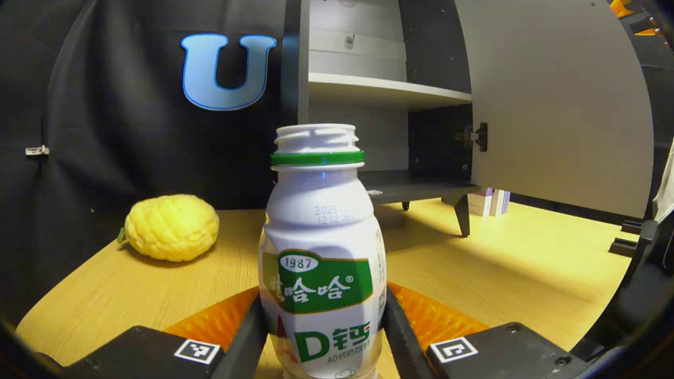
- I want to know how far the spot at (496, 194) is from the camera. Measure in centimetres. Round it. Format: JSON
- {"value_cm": 62}
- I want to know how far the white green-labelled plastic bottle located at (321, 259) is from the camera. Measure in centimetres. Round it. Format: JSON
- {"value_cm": 9}
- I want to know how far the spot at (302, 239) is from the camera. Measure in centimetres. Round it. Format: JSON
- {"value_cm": 9}
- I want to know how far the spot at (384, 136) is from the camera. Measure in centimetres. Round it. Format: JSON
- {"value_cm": 69}
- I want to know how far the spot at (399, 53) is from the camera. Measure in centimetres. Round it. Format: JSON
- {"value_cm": 67}
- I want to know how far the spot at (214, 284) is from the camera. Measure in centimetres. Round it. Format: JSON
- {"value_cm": 35}
